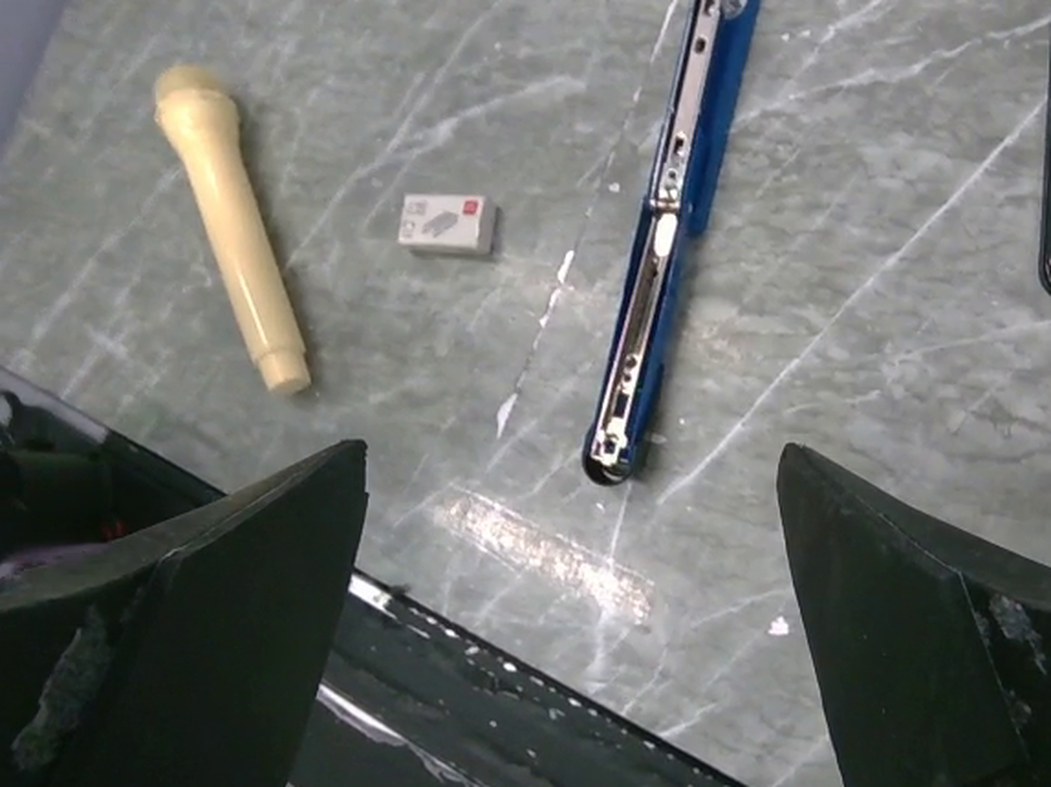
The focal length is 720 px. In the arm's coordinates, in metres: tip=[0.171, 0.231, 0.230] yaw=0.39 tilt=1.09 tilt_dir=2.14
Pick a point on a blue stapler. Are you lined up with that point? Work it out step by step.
Blue stapler: pixel (709, 77)
Where the gripper would land if lowered vertically: (735, 487)
Offset right in the picture ≈ -0.002 m
Offset up in the picture ≈ 0.211 m
Picture right, in the arm's axes = (cos(yaw), sin(yaw)) = (cos(0.39), sin(0.39)) = (0.925, 0.380)
Picture up, in the arm's axes = (-sin(yaw), cos(yaw)) = (-0.380, 0.925)
Move = offset right × picture right + offset up × picture up = -0.002 × (0.925, 0.380) + 0.211 × (-0.380, 0.925) = (-0.082, 0.194) m
Target = tip + move = (0.171, 0.231) + (-0.082, 0.194) = (0.089, 0.425) m
Distance to move = √((-0.082)² + 0.194²) = 0.211 m
Lined up (within 0.02 m)? 0.211 ≥ 0.02, so no
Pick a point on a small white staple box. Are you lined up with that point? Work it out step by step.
Small white staple box: pixel (440, 224)
Where the gripper would land if lowered vertically: (735, 487)
Offset right in the picture ≈ -0.160 m
Offset up in the picture ≈ 0.150 m
Picture right, in the arm's axes = (cos(yaw), sin(yaw)) = (cos(0.39), sin(0.39)) = (0.925, 0.380)
Picture up, in the arm's axes = (-sin(yaw), cos(yaw)) = (-0.380, 0.925)
Move = offset right × picture right + offset up × picture up = -0.160 × (0.925, 0.380) + 0.150 × (-0.380, 0.925) = (-0.205, 0.078) m
Target = tip + move = (0.171, 0.231) + (-0.205, 0.078) = (-0.034, 0.309) m
Distance to move = √((-0.205)² + 0.078²) = 0.219 m
Lined up (within 0.02 m)? 0.219 ≥ 0.02, so no
